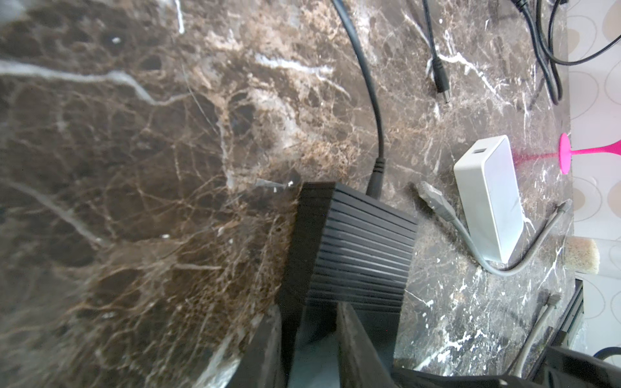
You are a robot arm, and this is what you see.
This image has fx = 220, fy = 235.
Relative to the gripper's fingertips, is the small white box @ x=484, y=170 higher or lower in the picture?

higher

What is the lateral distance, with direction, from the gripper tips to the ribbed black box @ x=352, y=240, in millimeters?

22 right

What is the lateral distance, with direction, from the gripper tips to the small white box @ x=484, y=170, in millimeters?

153 right

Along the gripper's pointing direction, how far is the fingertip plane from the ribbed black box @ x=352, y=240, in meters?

0.019

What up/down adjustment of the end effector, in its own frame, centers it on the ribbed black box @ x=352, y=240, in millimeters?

25 up

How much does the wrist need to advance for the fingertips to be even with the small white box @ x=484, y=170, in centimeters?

11.1

